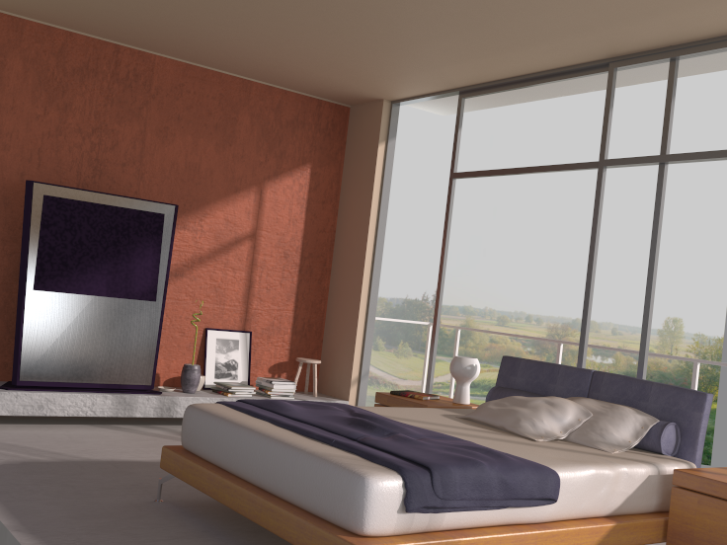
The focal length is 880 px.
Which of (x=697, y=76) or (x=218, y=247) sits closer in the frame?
(x=218, y=247)

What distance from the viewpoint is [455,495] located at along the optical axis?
3622 mm

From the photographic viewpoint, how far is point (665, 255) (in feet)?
80.6

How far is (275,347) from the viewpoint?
27.8 feet

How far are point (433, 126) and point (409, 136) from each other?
0.74m

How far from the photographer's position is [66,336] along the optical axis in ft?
22.7

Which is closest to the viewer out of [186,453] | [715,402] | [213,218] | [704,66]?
[186,453]

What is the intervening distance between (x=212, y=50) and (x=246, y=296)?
2.26 meters

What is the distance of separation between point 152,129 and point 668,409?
4.94 metres

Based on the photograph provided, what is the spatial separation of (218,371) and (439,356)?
1738 cm

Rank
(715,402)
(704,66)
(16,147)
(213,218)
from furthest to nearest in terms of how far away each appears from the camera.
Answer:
(715,402), (213,218), (16,147), (704,66)

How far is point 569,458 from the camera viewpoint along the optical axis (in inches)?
170

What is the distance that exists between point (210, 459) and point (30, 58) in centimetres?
416

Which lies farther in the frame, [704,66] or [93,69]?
[93,69]

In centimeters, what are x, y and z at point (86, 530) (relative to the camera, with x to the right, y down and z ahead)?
(-131, 123, 424)

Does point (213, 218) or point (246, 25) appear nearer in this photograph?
point (246, 25)

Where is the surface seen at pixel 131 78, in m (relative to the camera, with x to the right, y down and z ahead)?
(-1.97, -1.65, 7.59)

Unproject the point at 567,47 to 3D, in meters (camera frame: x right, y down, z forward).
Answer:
(1.43, -1.58, 6.09)

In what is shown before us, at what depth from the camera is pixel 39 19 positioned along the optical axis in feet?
23.3

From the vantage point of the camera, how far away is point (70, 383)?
273 inches

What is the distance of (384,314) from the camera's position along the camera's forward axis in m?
25.2

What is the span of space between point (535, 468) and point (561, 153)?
22008 millimetres

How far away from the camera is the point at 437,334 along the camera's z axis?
24.8 feet
